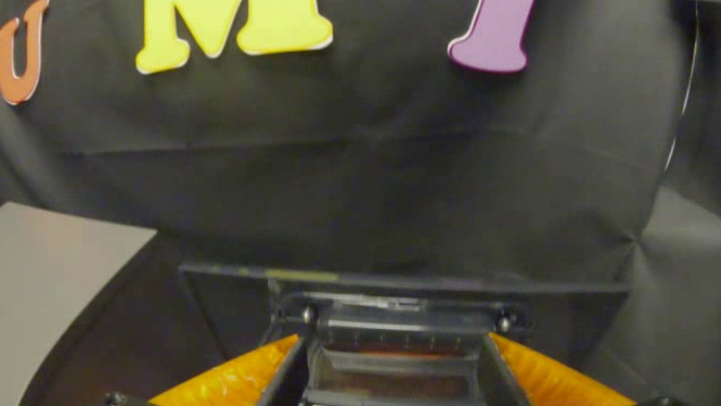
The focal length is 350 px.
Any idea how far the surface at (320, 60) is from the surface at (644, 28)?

538 mm

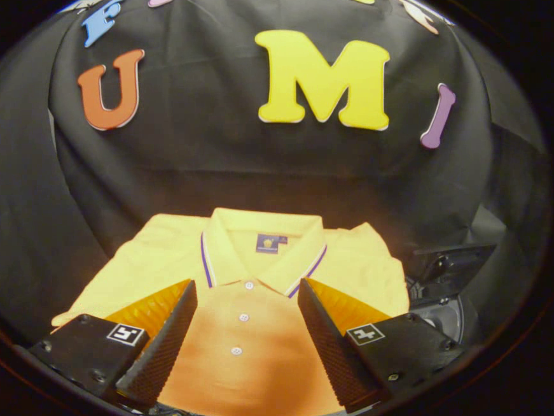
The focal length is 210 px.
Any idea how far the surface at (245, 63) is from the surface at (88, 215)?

874 mm

